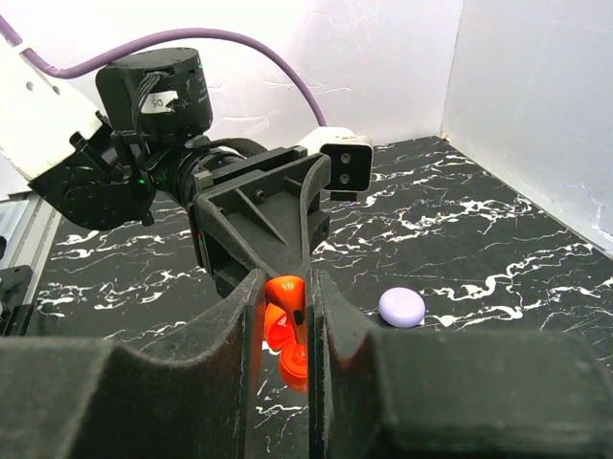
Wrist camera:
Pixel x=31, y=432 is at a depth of 2.9cm.
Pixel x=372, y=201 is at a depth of 59.9cm.
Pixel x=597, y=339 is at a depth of 38.3cm.
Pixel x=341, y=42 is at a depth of 65.1cm.
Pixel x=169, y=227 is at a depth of 56.3cm.
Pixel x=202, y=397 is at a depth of 5.2cm.
